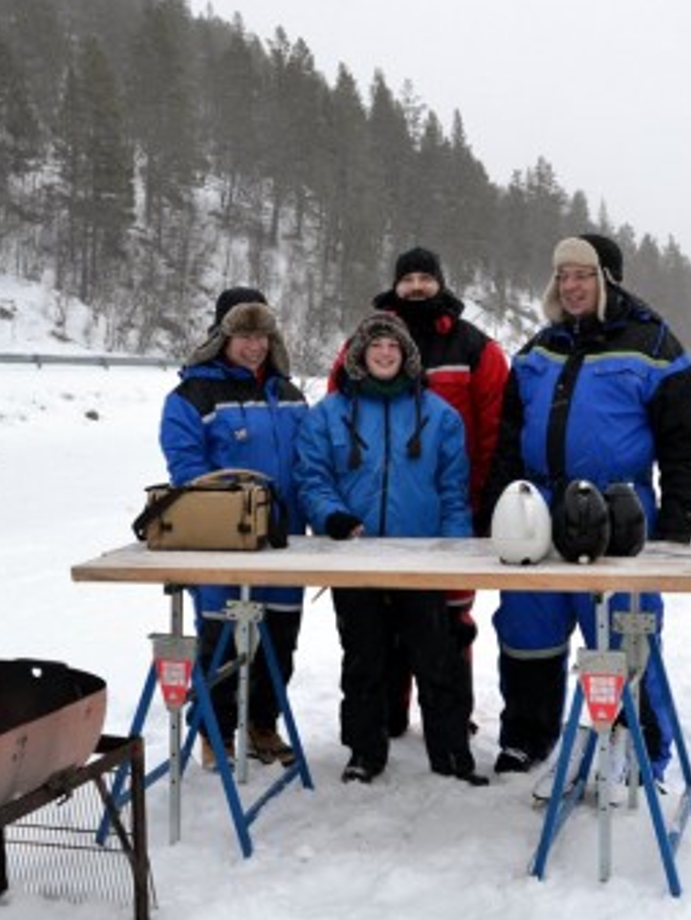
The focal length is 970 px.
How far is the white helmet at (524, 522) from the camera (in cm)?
299.4
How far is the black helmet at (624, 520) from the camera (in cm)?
314.1
